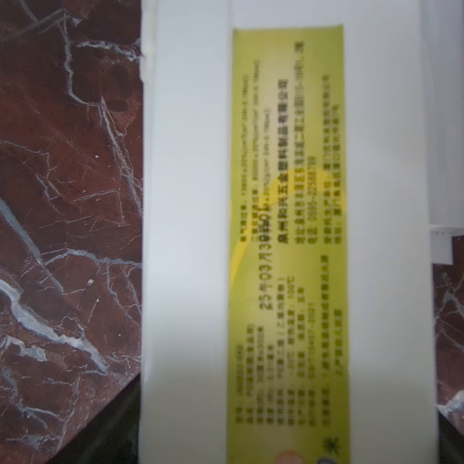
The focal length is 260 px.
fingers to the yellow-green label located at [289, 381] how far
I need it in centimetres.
3.5cm
